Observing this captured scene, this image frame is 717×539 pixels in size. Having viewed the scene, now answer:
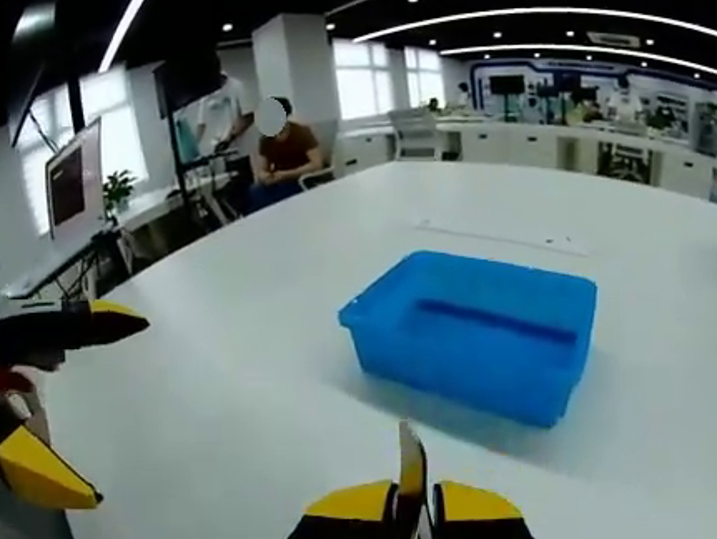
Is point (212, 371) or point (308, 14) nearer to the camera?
point (212, 371)

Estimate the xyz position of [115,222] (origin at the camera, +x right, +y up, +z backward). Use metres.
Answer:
(-0.603, 0.133, -0.714)

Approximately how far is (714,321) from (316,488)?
39.5cm

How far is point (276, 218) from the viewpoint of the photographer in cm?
74.3

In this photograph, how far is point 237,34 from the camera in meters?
3.736

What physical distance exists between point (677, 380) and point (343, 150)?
3.416m

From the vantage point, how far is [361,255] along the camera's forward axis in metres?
0.476

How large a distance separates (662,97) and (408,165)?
4981 millimetres

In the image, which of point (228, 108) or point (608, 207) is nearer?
point (608, 207)

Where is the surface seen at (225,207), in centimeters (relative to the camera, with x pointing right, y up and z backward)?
(-88.0, 42.0, -218.2)

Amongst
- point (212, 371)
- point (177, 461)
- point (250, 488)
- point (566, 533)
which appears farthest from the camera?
point (212, 371)

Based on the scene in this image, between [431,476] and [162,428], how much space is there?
222 mm

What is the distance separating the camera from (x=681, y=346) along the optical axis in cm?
20.4

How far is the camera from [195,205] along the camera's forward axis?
199.8cm

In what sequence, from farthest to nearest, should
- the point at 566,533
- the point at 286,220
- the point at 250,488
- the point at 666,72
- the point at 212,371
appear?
the point at 666,72 > the point at 286,220 > the point at 212,371 > the point at 250,488 > the point at 566,533

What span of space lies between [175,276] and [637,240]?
2.441 ft

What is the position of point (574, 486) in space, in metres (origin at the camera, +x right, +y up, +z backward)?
(0.117, -0.120, -0.140)

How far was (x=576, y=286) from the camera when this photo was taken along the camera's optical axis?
0.776 ft

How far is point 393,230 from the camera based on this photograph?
0.545 metres

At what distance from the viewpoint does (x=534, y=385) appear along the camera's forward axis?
17.2cm

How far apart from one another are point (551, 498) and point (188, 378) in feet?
1.025

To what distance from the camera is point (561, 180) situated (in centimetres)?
72.3

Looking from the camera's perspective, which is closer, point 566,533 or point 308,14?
point 566,533
